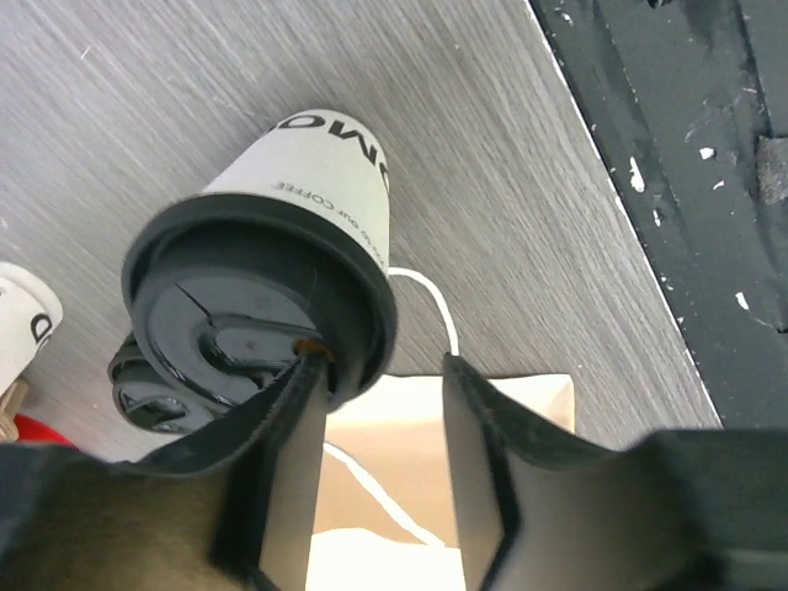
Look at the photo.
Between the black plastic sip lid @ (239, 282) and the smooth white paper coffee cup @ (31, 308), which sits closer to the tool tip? the black plastic sip lid
